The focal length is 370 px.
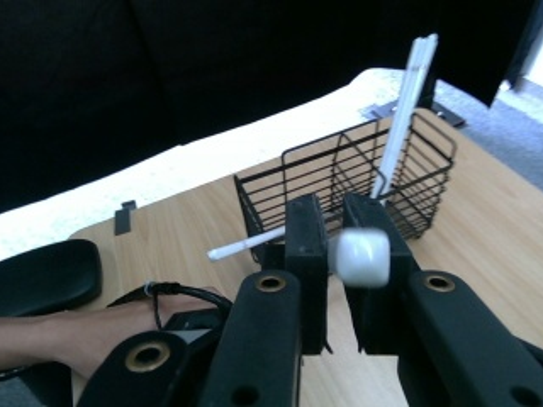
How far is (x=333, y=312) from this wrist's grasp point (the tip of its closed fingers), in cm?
30.4

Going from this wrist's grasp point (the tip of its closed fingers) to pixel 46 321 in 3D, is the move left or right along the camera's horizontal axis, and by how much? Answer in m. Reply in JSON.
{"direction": "left", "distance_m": 0.210}

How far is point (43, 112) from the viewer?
1.072m

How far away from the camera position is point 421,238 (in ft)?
1.448

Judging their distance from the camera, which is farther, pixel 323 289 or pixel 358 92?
pixel 358 92

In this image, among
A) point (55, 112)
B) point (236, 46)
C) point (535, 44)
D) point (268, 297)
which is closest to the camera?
point (268, 297)

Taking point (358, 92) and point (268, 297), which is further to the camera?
point (358, 92)

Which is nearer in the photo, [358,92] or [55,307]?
[55,307]

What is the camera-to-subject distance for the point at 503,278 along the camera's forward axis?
39.1 centimetres

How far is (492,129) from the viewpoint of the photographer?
1529 millimetres

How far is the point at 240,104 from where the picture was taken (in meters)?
1.385

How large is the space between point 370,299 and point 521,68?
2.083m

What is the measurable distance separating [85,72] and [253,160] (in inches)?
26.91

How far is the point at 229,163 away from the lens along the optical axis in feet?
5.094

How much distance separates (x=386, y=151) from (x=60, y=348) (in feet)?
1.152

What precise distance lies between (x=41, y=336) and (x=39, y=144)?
0.976m

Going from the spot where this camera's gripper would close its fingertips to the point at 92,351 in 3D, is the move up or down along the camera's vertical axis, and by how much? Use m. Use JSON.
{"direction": "down", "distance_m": 0.115}

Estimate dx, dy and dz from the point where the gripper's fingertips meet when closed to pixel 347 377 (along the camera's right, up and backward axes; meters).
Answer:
(0.055, -0.158, -0.233)

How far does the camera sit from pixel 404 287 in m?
0.072

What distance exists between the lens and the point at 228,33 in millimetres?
1200

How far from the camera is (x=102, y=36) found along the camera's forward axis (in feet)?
3.391

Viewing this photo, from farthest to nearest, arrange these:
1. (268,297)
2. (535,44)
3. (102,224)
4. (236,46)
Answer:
(535,44) → (236,46) → (102,224) → (268,297)

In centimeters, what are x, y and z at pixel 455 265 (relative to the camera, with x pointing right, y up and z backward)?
(21.3, -7.1, -41.0)

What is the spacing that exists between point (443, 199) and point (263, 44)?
101.0cm

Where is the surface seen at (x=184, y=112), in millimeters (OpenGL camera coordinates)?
(-297, 313, -1293)

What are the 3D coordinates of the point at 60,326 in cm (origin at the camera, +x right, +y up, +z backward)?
(-17.8, -10.4, -32.4)
